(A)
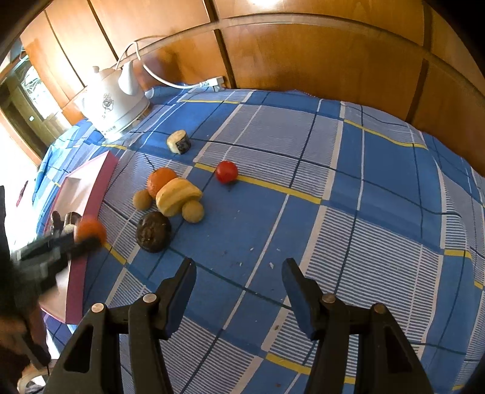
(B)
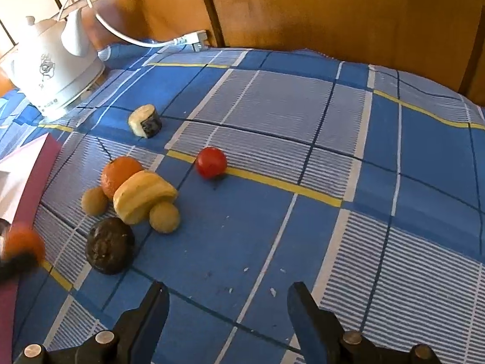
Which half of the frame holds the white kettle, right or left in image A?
left
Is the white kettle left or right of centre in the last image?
left
